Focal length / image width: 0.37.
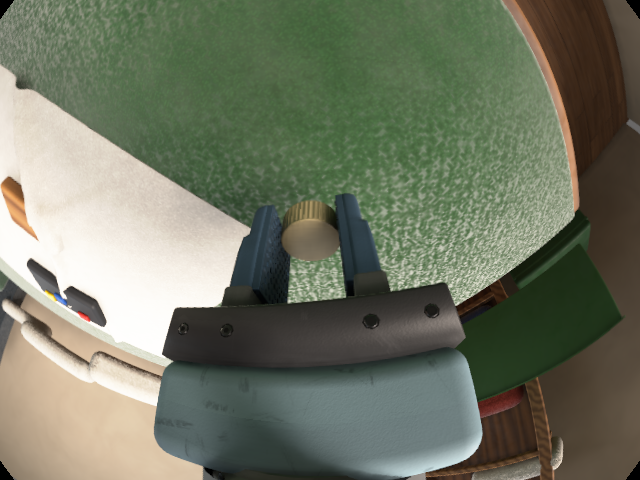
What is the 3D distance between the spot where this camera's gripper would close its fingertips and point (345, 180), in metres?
0.053

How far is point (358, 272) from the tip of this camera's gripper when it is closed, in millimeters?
58

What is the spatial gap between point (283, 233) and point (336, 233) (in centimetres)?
2.7

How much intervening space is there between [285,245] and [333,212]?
3.1cm

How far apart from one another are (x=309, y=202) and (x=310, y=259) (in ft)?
0.107

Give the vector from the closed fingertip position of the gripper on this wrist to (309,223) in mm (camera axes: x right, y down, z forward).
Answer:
(0, 0, -18)

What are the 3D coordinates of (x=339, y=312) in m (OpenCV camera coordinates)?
(0.006, 0.021, 0.064)

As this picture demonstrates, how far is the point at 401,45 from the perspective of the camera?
0.312 feet

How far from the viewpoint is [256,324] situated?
0.213 ft

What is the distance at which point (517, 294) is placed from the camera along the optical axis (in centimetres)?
45.9

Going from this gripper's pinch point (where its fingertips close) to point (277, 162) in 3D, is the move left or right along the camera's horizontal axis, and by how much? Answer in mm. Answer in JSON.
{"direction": "left", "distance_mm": 24}

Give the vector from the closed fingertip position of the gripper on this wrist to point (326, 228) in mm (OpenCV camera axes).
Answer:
(8, 2, -15)

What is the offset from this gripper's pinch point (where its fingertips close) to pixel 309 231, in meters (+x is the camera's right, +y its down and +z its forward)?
(0.000, 0.004, -0.014)

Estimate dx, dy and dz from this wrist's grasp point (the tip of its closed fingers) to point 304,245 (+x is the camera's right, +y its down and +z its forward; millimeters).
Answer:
(-3, 11, -7)

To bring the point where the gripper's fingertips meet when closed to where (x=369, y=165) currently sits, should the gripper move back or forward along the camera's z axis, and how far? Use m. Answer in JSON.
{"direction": "forward", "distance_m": 0.023}

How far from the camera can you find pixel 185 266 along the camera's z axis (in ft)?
0.750

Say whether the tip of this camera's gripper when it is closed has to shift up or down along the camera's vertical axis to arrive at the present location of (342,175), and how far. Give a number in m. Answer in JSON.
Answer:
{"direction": "up", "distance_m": 0.037}

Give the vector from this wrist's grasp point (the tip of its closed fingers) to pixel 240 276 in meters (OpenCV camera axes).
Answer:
(-0.026, 0.022, -0.044)

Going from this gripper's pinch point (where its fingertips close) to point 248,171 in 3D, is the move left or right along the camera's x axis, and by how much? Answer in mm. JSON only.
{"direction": "left", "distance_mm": 45}

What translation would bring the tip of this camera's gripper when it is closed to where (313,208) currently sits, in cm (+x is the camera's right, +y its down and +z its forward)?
(0.2, -0.8, -1.3)
